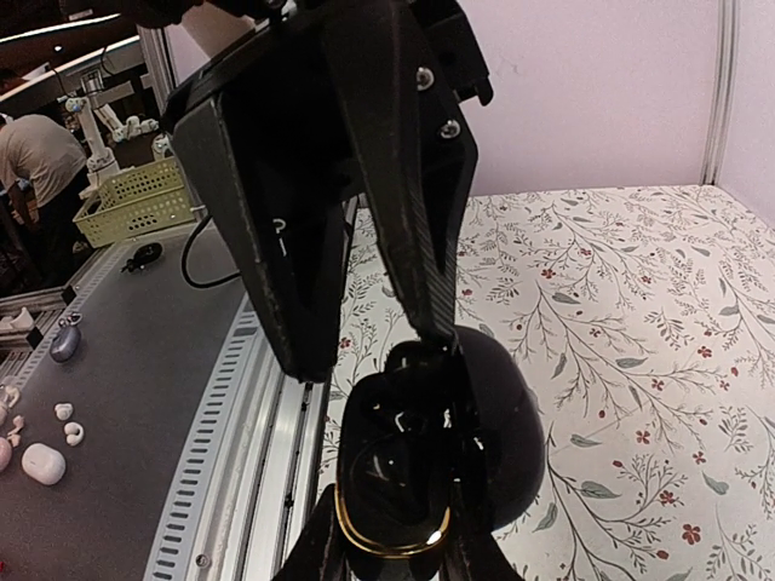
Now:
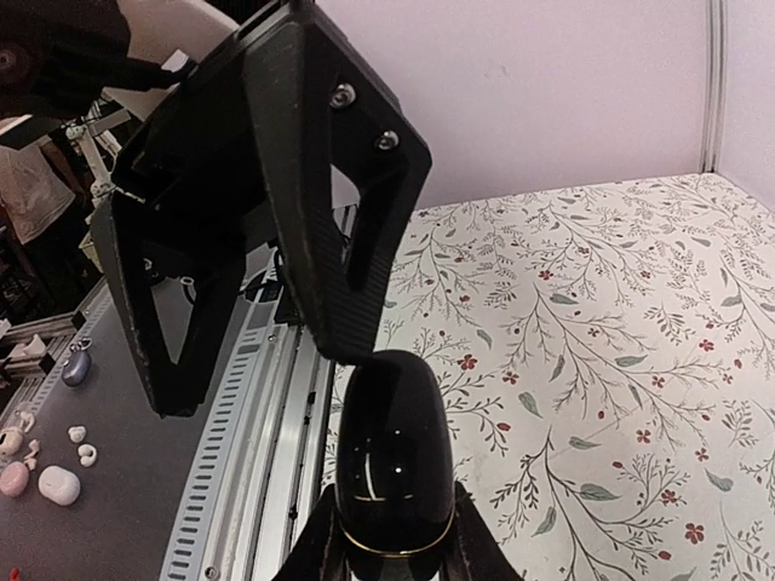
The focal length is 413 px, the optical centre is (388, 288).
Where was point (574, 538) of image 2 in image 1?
[575, 534]
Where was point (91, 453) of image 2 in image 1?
[78, 431]
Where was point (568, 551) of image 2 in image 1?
[569, 547]
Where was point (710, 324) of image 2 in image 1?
[708, 332]
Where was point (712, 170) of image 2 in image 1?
[713, 182]
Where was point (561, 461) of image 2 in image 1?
[562, 458]
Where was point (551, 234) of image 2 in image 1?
[554, 234]
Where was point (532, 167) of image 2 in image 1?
[536, 167]
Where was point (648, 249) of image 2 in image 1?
[649, 255]
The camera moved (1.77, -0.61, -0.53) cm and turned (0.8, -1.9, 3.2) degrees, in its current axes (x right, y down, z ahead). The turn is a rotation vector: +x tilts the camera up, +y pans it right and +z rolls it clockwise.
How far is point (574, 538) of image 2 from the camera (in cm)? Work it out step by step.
Same point in image 1: (575, 534)
Lens distortion: too large to triangulate
Estimated depth ≈ 22.9 cm
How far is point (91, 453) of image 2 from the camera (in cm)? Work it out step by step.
Same point in image 1: (78, 431)
Lens distortion: too large to triangulate
Estimated depth ≈ 35.6 cm
